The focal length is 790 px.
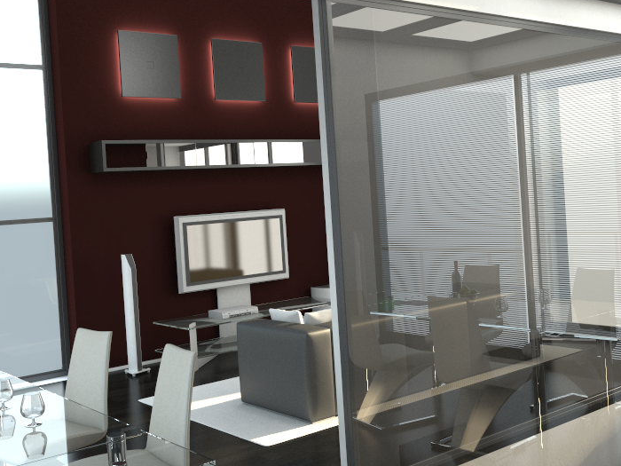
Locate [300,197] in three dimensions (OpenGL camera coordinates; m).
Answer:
(-0.12, 0.43, -9.43)

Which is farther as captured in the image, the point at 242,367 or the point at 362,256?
the point at 242,367

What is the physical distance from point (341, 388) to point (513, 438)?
1.08m

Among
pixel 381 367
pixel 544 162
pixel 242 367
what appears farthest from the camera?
pixel 242 367

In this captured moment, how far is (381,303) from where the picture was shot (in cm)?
387

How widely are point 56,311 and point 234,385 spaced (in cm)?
212

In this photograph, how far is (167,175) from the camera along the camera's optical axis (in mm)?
8318

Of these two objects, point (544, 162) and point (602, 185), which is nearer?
point (602, 185)

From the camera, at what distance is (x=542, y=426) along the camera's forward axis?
3197mm

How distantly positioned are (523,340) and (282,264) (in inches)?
233

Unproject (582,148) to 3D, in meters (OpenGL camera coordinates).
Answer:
(1.02, 0.32, -2.95)

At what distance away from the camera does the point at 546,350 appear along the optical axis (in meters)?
3.15

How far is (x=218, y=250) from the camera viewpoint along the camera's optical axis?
8.49 metres

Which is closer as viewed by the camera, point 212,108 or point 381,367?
point 381,367

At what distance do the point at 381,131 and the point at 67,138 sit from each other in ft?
15.6

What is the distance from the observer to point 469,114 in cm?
335

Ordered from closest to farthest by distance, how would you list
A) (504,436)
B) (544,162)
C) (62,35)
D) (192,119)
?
1. (544,162)
2. (504,436)
3. (62,35)
4. (192,119)

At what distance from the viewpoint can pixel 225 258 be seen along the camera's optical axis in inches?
336

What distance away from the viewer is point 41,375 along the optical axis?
769 cm

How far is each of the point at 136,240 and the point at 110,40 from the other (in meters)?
2.05

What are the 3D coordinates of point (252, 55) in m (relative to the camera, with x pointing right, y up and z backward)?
(-0.67, 2.03, -8.94)

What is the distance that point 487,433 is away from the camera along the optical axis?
3.42 m

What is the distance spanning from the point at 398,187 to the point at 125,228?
16.0 ft
